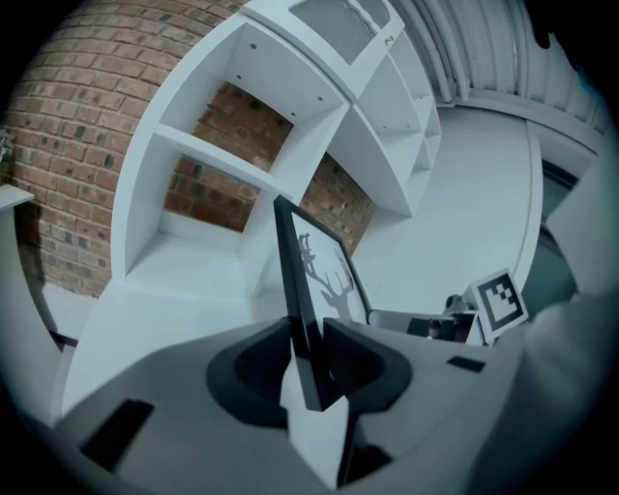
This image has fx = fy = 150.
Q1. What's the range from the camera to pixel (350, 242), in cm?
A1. ~100.2 cm

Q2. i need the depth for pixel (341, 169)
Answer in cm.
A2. ~69.0 cm

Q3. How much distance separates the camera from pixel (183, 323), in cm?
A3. ~16.5 cm

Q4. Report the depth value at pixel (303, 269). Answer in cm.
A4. ~13.1 cm

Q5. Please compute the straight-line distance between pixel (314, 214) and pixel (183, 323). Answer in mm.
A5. ~658 mm

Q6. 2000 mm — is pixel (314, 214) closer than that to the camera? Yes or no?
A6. yes

